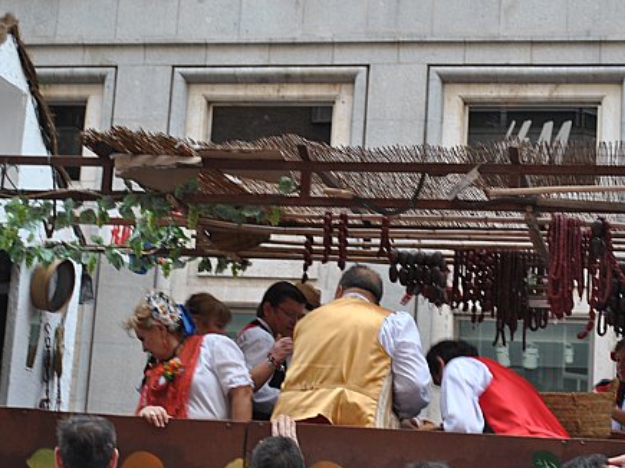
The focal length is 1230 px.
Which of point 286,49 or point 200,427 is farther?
point 286,49

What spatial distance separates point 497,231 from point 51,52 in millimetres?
8500

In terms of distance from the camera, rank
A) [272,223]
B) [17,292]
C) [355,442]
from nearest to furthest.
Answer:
[355,442] → [272,223] → [17,292]

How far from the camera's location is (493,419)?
6.23 m

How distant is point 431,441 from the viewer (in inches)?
224

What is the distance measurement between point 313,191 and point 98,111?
7.94 m

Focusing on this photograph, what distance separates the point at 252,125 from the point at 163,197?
727 cm

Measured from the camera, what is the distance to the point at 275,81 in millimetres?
14230

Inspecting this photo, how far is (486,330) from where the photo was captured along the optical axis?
13273 mm

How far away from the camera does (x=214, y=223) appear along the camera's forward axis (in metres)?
7.76

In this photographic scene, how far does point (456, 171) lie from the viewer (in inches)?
254

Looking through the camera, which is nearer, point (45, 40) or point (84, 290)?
point (84, 290)

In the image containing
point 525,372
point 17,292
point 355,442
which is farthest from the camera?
point 525,372

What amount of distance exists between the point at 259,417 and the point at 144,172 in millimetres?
1596

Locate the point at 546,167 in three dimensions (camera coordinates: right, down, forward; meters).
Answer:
(1.22, -0.35, 6.32)

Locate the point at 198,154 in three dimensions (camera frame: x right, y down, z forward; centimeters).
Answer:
(-62, -44, 674)

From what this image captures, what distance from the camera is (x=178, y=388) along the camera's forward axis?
6.36 meters

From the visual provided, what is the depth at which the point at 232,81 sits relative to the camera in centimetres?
1436

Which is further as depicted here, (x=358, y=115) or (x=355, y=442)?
(x=358, y=115)

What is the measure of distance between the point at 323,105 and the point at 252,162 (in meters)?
7.58

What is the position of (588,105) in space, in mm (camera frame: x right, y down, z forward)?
(3065, -1430, 13508)

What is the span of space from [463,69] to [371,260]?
550cm

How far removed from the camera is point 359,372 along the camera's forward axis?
6.31 m
